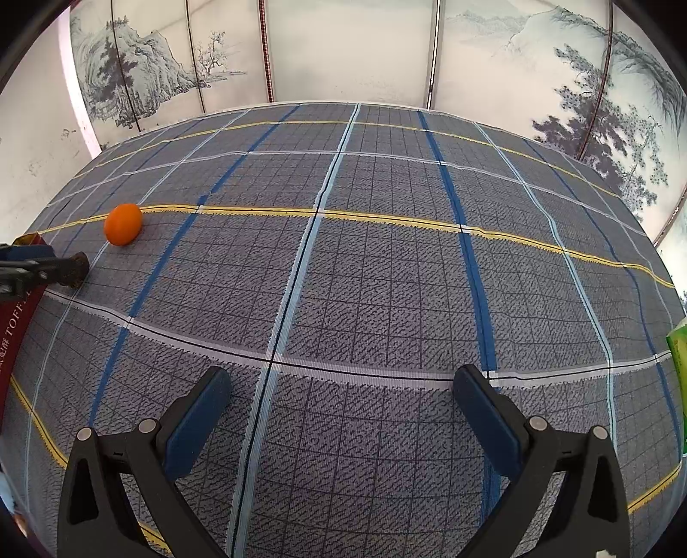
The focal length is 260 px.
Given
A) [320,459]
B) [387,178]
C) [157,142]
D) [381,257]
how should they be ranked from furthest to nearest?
[157,142] > [387,178] > [381,257] > [320,459]

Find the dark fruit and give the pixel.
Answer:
(80,266)

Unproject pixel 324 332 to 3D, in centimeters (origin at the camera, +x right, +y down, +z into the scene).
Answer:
(-0.8, 2.0, 12.7)

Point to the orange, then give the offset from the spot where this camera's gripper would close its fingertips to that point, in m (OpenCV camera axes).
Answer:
(123, 224), offset (-0.182, -0.091, 0.029)

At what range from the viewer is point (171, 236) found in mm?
173

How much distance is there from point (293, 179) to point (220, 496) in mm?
227

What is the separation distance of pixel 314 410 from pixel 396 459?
0.134ft

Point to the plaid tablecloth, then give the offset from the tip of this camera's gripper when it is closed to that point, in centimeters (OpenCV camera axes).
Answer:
[365,258], offset (1.3, -5.6, 2.6)

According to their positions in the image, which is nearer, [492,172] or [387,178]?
[387,178]

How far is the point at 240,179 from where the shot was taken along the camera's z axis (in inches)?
8.55

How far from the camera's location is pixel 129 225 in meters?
0.164

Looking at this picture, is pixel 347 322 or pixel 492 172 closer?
pixel 347 322

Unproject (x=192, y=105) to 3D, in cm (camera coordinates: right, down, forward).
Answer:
(-68.6, -85.2, 84.5)

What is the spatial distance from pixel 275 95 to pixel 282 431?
35.82 inches

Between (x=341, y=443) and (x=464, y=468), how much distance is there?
55mm

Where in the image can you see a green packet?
(679, 374)

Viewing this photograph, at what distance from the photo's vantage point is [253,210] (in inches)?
7.35

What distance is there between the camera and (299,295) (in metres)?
0.140

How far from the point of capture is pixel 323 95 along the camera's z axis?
2.127 feet

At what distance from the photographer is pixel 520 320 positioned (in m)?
0.127

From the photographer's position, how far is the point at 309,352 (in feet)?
0.395
